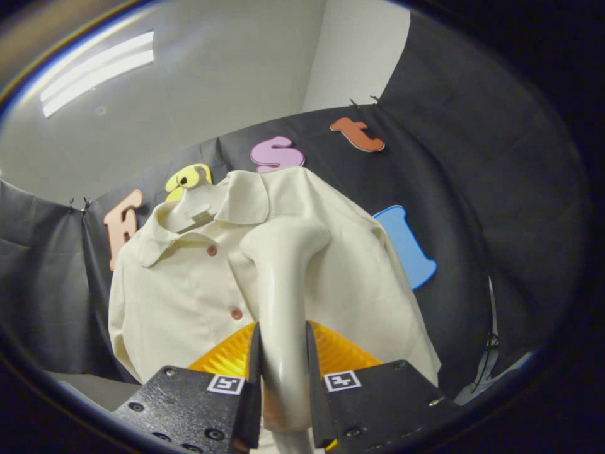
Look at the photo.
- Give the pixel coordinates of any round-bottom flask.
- I'd need a view that shows the round-bottom flask, and this one doesn't.
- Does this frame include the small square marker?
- Yes
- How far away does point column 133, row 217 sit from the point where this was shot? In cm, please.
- That's 59.9 cm.
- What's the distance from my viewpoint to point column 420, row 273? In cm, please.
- Approximately 55.8 cm.
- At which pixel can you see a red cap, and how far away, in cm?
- I can't answer that: there isn't a red cap in the photo.
